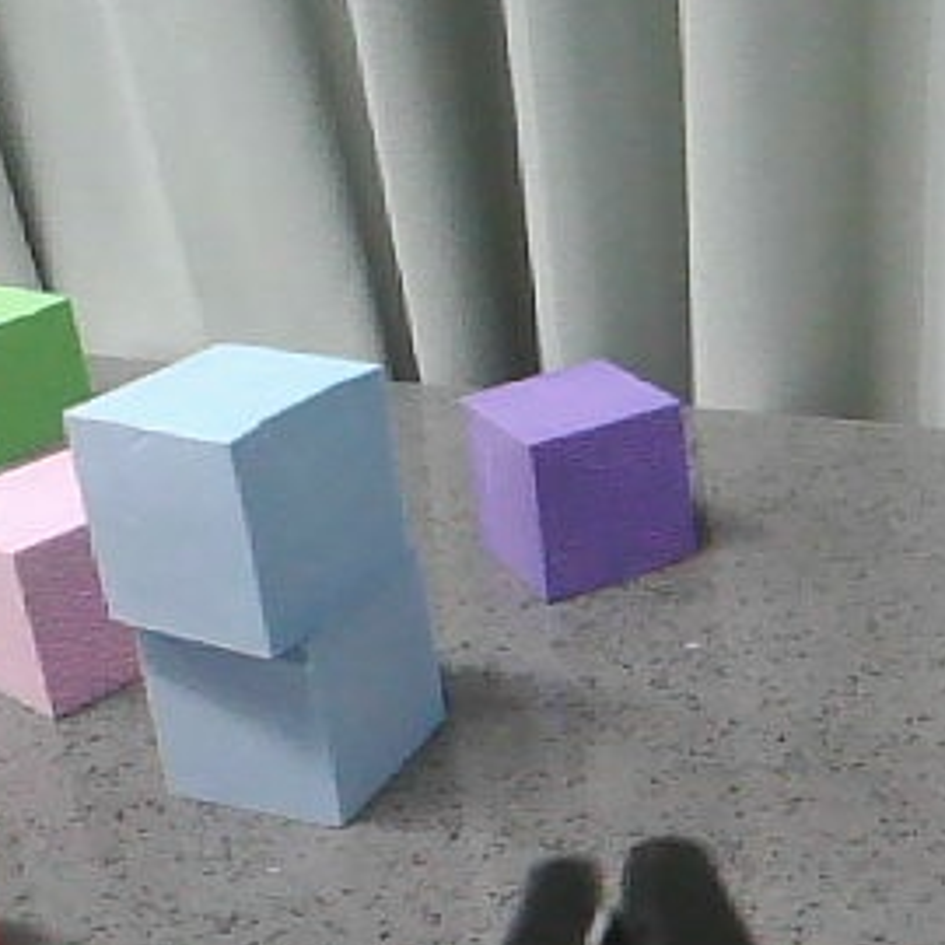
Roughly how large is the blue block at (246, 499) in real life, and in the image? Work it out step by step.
Physical size ≈ 8.3 cm
Opposite edges: (91, 535), (395, 466)
Size in pixels = √((395 − 91)² + (535 − 466)²) = 312 px
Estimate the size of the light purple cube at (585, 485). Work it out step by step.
Physical size ≈ 7.8 cm
Opposite edges: (558, 373), (610, 584)
Size in pixels = √((610 − 558)² + (584 − 373)²) = 217 px
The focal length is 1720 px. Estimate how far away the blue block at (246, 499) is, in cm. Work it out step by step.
Distance = focal length × physical size / size in pixels = 1720 × 8.3 / 312 = 45.8 cm
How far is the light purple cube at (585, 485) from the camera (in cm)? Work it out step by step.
Distance = focal length × physical size / size in pixels = 1720 × 7.8 / 217 = 61.8 cm
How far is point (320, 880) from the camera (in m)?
0.46
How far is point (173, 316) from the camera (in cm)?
87.2
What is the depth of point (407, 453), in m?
0.73
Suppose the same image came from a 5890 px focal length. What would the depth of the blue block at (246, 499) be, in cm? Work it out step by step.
Distance = focal length × physical size / size in pixels = 5890 × 8.3 / 312 = 156.7 cm
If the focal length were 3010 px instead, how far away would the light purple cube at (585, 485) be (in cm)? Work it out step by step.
Distance = focal length × physical size / size in pixels = 3010 × 7.8 / 217 = 108.2 cm
